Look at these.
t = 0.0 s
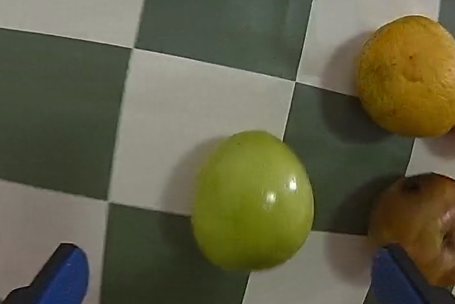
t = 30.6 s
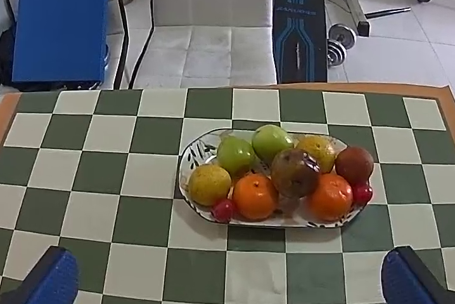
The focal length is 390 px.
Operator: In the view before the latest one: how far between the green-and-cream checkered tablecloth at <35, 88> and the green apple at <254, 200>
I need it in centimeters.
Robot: 11.4
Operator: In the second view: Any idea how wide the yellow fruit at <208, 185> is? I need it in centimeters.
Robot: 5.6
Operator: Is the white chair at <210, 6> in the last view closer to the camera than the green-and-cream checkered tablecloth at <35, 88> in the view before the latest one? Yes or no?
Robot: no
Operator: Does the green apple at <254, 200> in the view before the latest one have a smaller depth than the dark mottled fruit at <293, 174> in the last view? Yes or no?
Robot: yes
